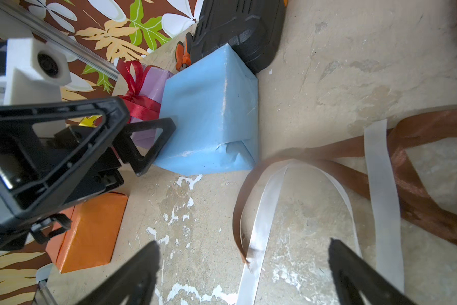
Taken left-right from the claw, the loose brown satin ribbon @ x=423, y=190 is located one hundred forty-one millimetres to the right.
Along the camera's viewing axis, the loose white satin ribbon @ x=264, y=211 is two hundred ten millimetres out.
Lining my fingers up with the loose white satin ribbon @ x=264, y=211 takes a sideways move of twenty-five millimetres to the right.
